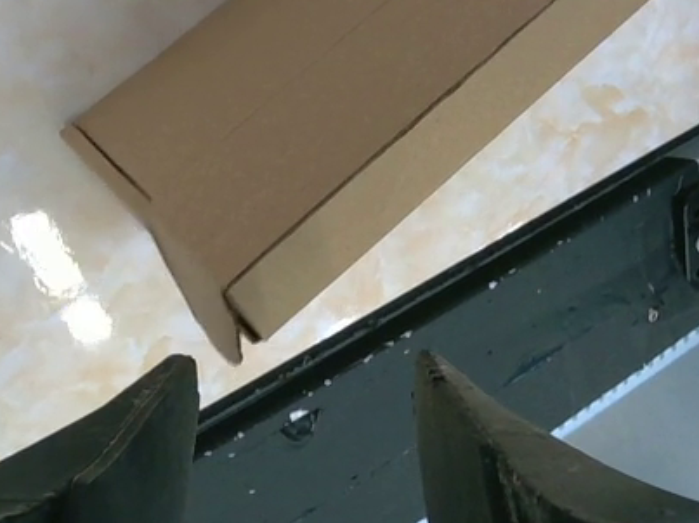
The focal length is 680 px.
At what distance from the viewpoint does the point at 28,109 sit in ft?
0.72

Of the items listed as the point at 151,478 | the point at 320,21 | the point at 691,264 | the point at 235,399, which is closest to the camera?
the point at 151,478

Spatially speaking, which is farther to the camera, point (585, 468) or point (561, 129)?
point (561, 129)

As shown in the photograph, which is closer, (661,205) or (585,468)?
(585,468)

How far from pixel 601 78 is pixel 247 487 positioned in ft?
0.86

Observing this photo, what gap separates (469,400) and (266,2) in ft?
0.51

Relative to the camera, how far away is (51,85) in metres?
0.22

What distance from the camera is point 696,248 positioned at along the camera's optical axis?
0.41 meters

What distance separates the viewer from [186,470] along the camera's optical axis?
0.436 feet

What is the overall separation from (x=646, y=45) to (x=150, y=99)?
26.4 centimetres

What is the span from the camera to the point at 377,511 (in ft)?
1.16

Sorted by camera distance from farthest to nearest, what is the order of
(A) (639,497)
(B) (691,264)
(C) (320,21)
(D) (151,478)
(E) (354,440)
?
(B) (691,264) → (E) (354,440) → (C) (320,21) → (D) (151,478) → (A) (639,497)

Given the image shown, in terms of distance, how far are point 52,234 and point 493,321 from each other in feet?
0.73

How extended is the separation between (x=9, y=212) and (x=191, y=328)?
8.4 centimetres

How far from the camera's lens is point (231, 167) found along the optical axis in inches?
6.00

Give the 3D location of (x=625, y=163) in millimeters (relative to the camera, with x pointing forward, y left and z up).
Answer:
(375, -147, 52)

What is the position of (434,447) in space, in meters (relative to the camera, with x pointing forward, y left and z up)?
(0.125, -0.015, -0.034)

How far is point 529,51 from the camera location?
0.20 metres

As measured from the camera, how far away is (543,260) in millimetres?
364

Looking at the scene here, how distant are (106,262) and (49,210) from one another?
0.094 feet

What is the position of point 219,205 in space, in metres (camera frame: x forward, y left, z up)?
(0.144, 0.028, 0.012)

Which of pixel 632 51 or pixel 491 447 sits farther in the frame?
pixel 632 51

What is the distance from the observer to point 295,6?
20.2cm
